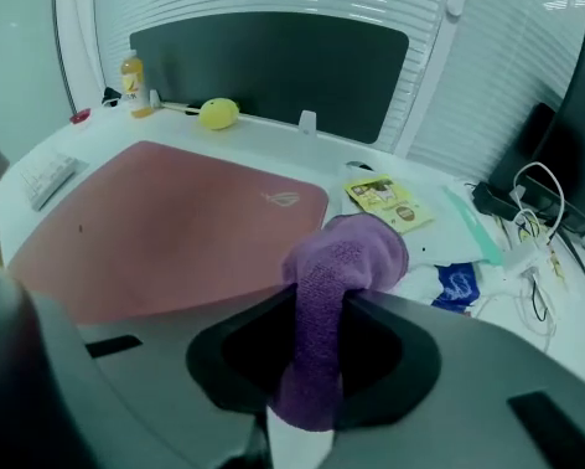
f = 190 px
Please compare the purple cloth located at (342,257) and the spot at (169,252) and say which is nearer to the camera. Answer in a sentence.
From the camera's viewpoint, the closer of the purple cloth located at (342,257) and the spot at (169,252) is the purple cloth located at (342,257).
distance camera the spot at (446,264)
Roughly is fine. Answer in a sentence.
From where the picture was taken, the spot at (446,264) is about 16 centimetres away.
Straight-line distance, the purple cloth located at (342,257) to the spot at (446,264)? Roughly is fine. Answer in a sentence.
The distance separating the purple cloth located at (342,257) and the spot at (446,264) is roughly 14 centimetres.
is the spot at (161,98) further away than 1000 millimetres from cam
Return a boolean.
False
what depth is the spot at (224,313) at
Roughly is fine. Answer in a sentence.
The spot at (224,313) has a depth from the camera of 7 centimetres.
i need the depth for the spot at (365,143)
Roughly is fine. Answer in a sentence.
The spot at (365,143) appears at a camera distance of 36 centimetres.
